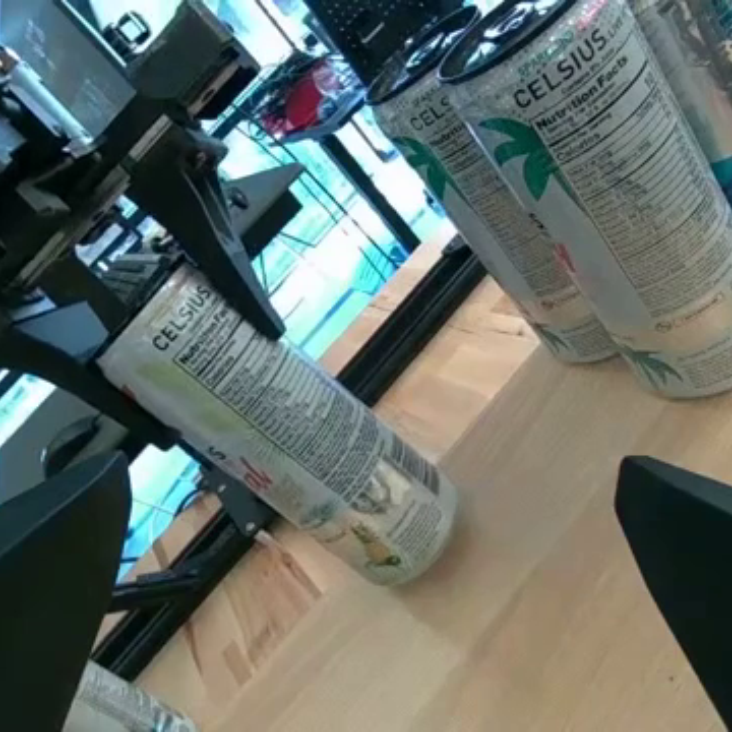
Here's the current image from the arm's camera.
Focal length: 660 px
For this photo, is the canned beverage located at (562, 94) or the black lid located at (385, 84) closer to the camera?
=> canned beverage
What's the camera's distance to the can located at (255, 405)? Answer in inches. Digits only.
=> 9.6
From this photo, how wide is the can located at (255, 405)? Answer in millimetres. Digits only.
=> 53
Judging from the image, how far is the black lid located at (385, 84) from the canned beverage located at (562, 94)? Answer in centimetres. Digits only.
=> 9.3
